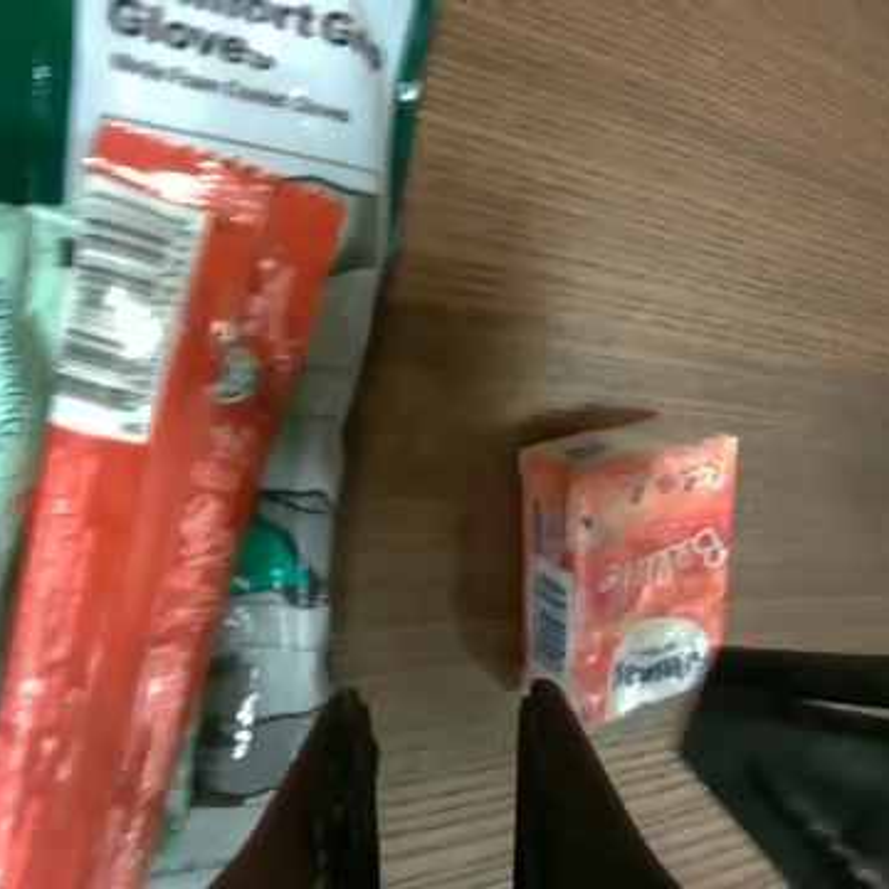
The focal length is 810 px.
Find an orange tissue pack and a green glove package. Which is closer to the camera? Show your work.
Orange tissue pack: pixel (628, 569), depth: about 19.5 cm
Green glove package: pixel (258, 72), depth: about 13.8 cm
Compare the depths: 13.8 < 19.5
Answer: green glove package
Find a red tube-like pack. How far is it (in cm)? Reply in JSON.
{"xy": [146, 495], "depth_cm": 10.8}
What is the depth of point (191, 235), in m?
0.105
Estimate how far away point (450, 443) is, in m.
0.193
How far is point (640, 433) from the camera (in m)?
0.210
